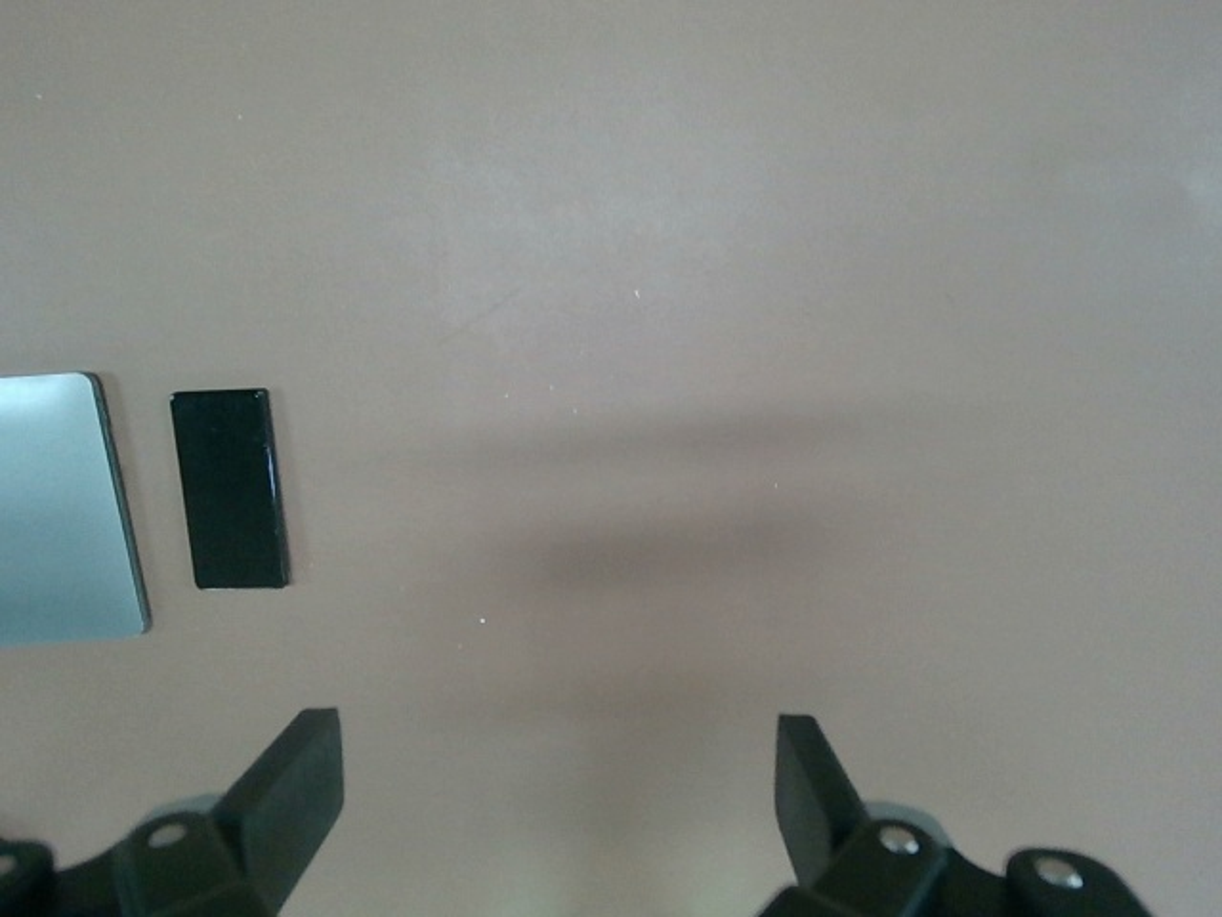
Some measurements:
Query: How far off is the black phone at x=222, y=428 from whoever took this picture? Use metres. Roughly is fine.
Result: 0.56
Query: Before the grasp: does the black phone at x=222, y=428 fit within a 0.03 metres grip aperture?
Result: No.
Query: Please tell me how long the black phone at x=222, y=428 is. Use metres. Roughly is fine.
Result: 0.16
